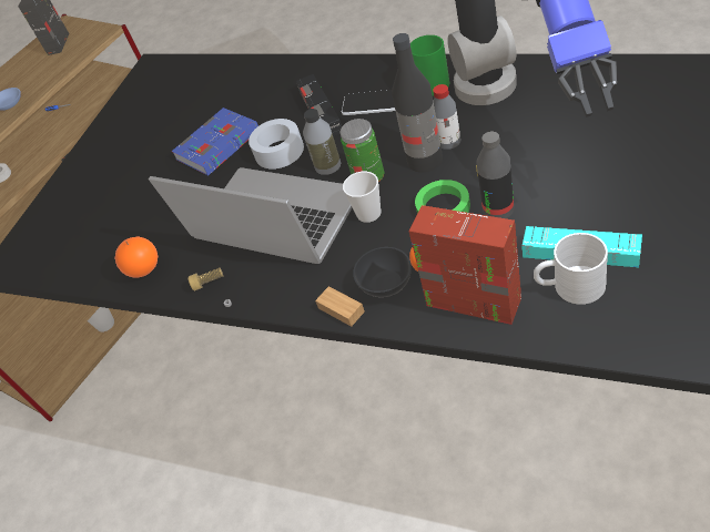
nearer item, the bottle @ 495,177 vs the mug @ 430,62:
The bottle
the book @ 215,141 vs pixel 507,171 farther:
The book @ 215,141
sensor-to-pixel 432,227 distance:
4 ft
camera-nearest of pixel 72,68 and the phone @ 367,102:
The phone @ 367,102
